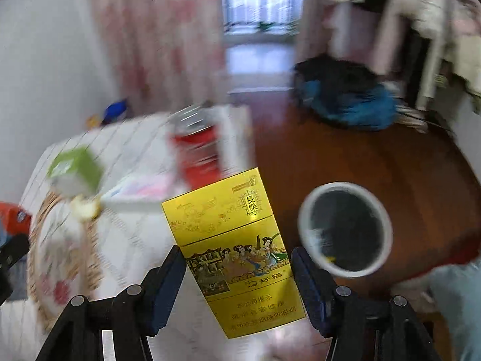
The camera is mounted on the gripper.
Measured across, the tilted yellow cigarette pack comes to 5.4 centimeters.
The depth at the tilted yellow cigarette pack is 10.8 centimeters.
Between the white checked table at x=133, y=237 and the black-lined bin, the more distant from the lens is the black-lined bin.
